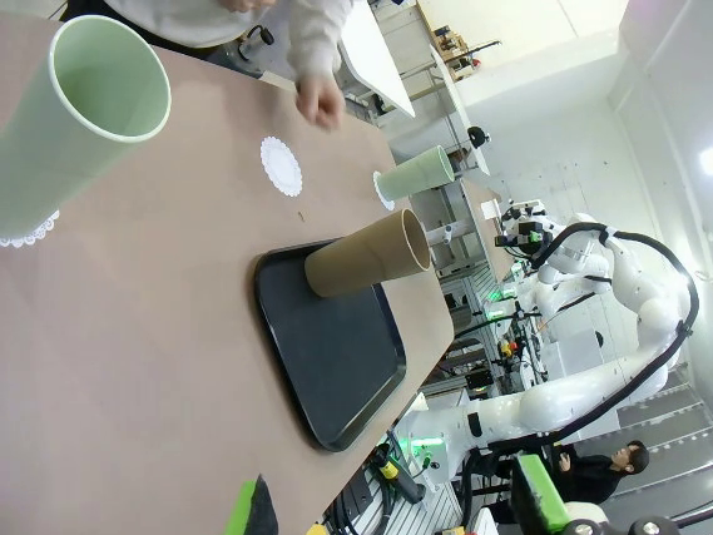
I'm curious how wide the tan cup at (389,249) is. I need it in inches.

Somewhere near 2.8 inches.

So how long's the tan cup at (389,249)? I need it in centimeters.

Around 16.9 centimeters long.

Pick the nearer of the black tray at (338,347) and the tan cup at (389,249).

The tan cup is nearer the lens.

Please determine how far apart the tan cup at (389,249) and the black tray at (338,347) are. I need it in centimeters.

It comes to 17.2 centimeters.

